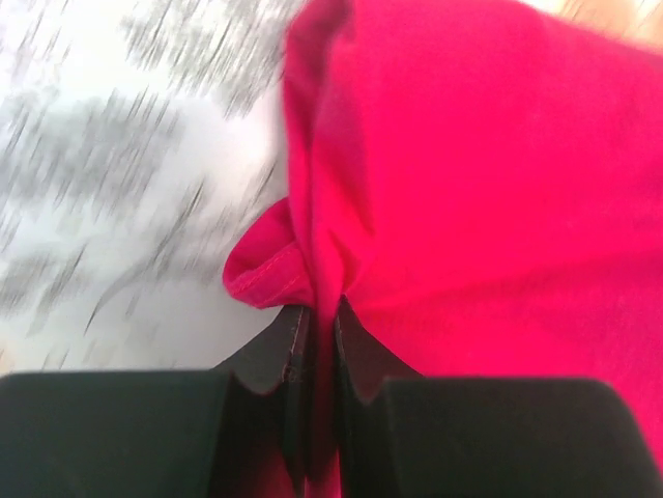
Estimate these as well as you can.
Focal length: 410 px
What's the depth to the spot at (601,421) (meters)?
0.031
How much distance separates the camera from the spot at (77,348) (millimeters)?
139
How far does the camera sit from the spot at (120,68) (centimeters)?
12.5
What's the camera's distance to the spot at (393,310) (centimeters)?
14.5
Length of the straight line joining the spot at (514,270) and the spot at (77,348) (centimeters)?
16.0
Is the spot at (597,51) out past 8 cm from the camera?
Yes.
